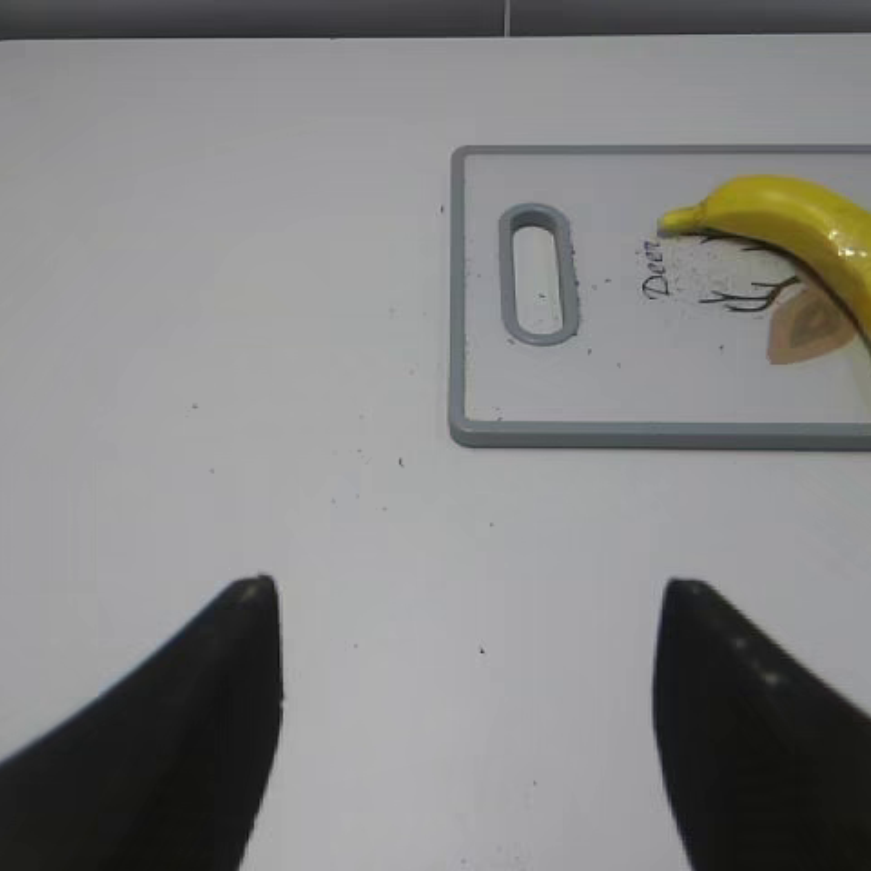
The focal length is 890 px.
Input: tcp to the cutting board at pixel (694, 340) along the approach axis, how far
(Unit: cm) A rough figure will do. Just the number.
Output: 34
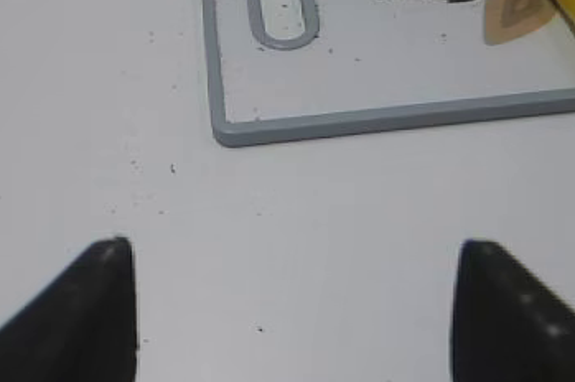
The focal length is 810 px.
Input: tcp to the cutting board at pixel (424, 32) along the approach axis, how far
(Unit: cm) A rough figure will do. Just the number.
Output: 35
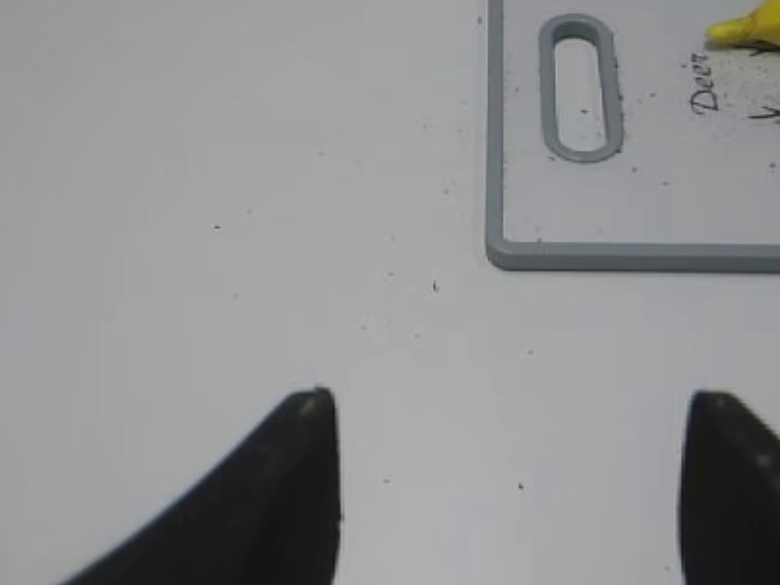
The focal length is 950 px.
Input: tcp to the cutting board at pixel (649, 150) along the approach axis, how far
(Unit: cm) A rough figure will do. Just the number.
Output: 34
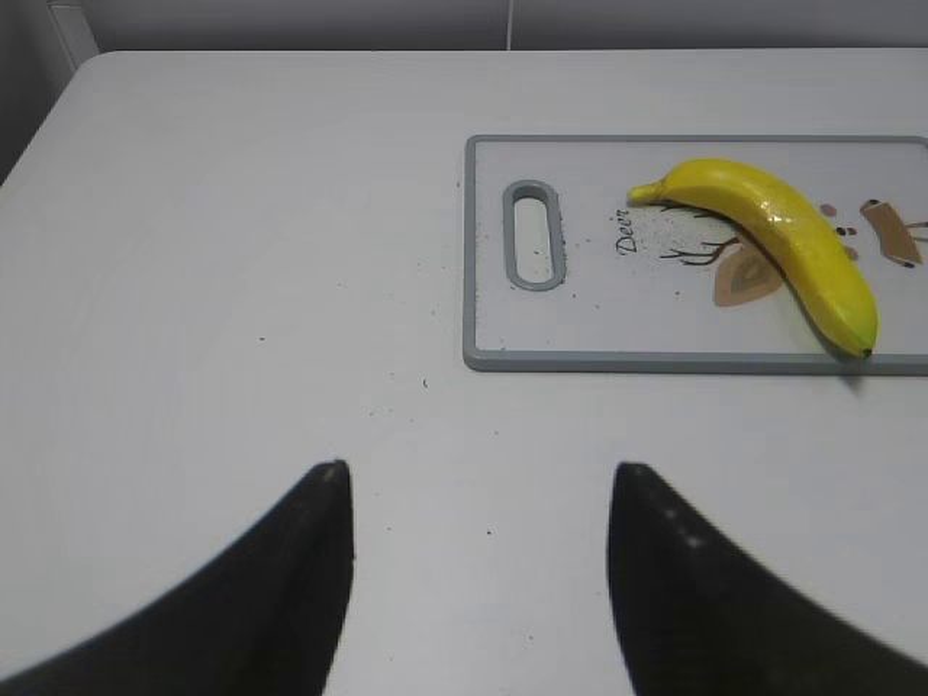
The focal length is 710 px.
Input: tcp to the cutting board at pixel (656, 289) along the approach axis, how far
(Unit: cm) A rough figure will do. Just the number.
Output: 34
